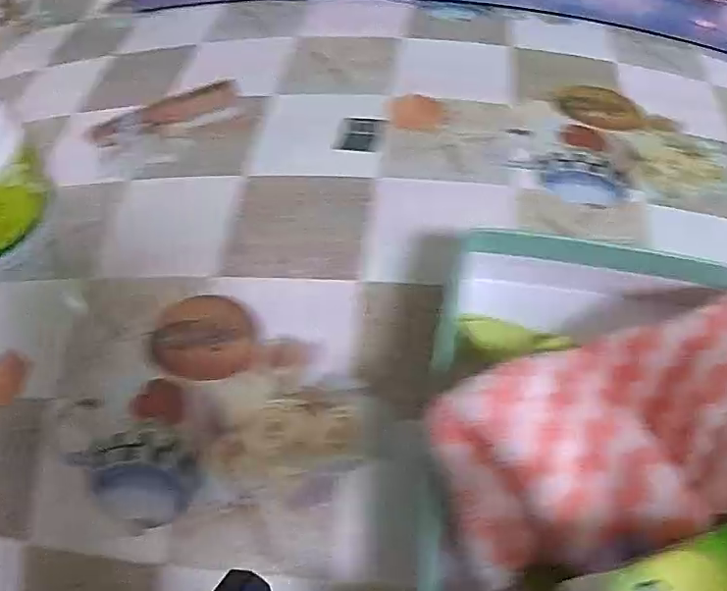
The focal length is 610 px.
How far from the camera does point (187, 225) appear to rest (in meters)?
0.29

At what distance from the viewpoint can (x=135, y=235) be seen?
0.938 ft

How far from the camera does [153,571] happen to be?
0.20 meters

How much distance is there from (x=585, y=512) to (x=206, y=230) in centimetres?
21.0

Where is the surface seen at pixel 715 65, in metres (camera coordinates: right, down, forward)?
(0.232, -0.175, 0.351)

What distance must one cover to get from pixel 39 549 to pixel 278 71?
28.1cm

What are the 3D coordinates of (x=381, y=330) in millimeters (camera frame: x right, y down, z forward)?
(7, 14, 247)

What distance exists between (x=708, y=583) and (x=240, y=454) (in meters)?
0.17

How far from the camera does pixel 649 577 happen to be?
0.12 m

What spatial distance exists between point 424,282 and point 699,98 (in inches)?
9.08

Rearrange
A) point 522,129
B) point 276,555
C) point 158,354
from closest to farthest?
point 276,555
point 158,354
point 522,129

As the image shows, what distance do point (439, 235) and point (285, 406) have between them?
0.10 metres

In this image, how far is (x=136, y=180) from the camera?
0.31m

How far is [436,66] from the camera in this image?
1.120 ft

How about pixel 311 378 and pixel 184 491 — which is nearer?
pixel 184 491

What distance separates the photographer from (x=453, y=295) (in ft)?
0.71

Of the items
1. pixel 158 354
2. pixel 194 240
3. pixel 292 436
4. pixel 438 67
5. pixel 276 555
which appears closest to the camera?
pixel 276 555

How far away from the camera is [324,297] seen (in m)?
0.26

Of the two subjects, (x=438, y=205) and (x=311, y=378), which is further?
(x=438, y=205)

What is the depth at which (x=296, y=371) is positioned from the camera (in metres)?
0.24

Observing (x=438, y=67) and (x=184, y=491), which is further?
(x=438, y=67)

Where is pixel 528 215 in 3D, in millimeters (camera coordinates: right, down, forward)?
(76, -39, 277)

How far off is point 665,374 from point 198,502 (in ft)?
0.59
